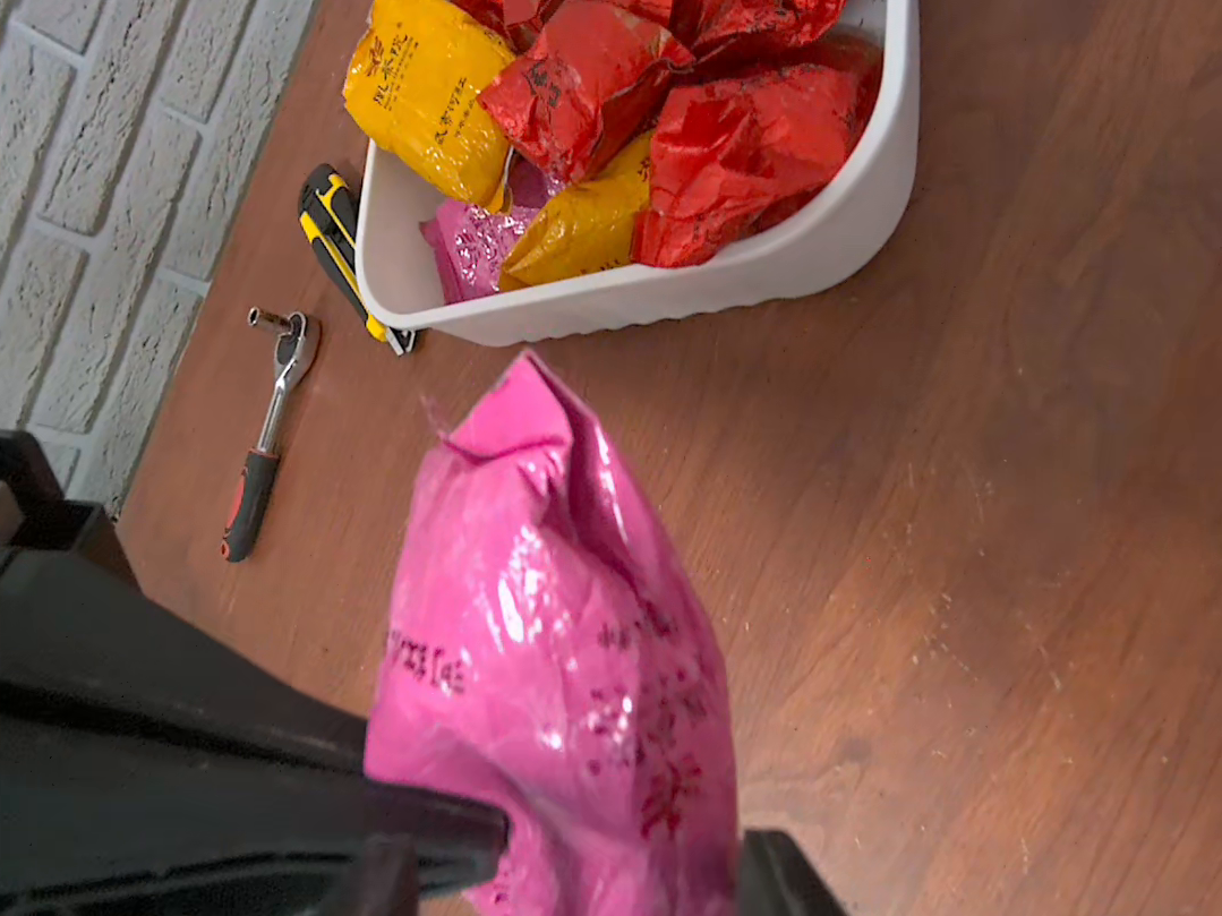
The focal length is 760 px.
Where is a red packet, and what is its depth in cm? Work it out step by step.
Position in the image: (583, 88)
Edges: (523, 153), (644, 19)
Apparent size = sqrt((644 - 523)^2 + (153 - 19)^2) = 181 px
Actual size ≈ 6.2 cm
Depth = focal length * actual size / apparent size = 760 * 6.2 / 181 = 26.0 cm
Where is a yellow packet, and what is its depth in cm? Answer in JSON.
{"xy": [432, 56], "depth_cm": 31.8}
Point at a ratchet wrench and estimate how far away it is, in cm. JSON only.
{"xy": [296, 330], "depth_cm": 47.7}
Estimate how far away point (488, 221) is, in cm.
34.6
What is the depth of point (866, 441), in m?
0.261
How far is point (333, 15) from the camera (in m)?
0.548
